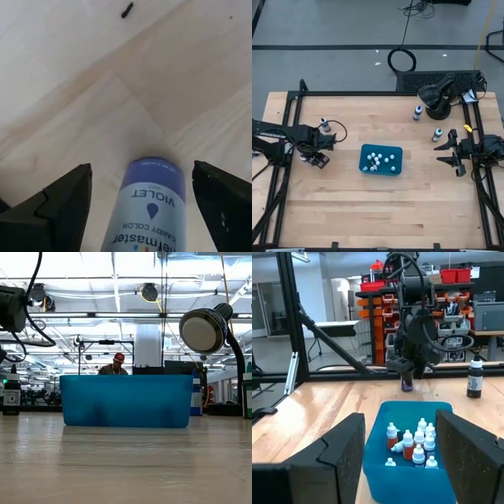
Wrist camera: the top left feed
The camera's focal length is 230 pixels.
Input: What move in the plane perpendicular to the gripper's axis makes the tool tip face the violet bottle located at (149,211) head-on? In cm, please.
Output: 0.3 centimetres right, 1.1 centimetres down
Input: Say the depth of the violet bottle located at (149,211).
[a] 14.7 centimetres [b] 9.7 centimetres [c] 22.3 centimetres [d] 33.7 centimetres
Output: b
